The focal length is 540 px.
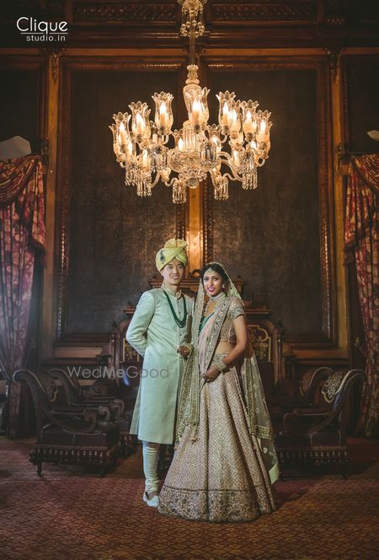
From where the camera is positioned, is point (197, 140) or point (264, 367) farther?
point (264, 367)

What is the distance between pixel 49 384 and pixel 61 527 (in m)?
1.89

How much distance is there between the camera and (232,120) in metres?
4.27

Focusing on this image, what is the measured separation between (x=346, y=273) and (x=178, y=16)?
3.84 m

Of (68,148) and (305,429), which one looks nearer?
(305,429)

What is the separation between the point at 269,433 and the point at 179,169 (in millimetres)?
2264

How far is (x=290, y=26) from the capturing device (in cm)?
679

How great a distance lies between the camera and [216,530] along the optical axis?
2.89m

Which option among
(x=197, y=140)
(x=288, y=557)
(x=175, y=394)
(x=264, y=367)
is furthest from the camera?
(x=264, y=367)

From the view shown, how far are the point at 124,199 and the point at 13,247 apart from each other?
1.44 metres

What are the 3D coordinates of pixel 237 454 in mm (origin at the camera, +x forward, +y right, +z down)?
(3066, 276, 991)

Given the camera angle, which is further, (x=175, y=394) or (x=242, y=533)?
(x=175, y=394)

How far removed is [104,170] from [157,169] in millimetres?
2397

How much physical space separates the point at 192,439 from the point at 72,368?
3326 millimetres

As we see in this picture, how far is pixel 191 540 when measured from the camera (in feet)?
9.07

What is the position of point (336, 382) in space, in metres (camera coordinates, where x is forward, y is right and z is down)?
(4.49, 1.23, 0.85)

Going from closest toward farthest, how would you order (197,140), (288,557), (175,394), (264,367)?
(288,557)
(175,394)
(197,140)
(264,367)

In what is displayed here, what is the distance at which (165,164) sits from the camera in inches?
177

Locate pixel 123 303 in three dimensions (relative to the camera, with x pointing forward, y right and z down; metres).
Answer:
(6.51, -0.80, 0.28)

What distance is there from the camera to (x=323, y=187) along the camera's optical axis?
6613mm

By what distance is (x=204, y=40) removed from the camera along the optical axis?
6.73m

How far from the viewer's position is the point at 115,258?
21.6 feet

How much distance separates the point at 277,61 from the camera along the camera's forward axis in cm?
685
